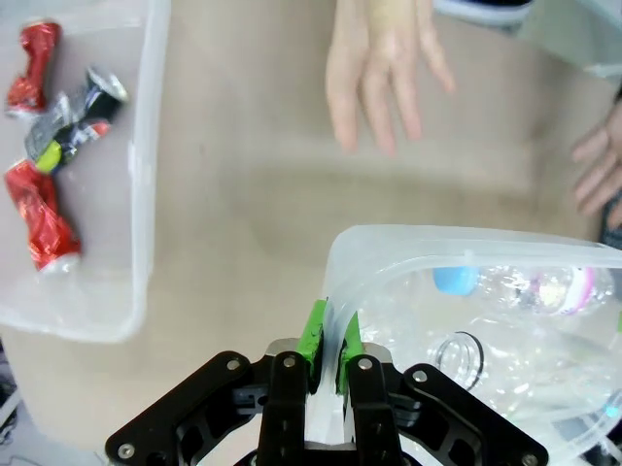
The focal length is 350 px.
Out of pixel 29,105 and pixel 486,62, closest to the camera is pixel 29,105.
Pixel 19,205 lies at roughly 270 mm from the camera.
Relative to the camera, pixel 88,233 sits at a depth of 323 mm.
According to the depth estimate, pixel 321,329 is 130 mm from the camera.
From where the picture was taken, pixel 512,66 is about 331 mm away.
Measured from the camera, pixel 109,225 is 324 mm away.
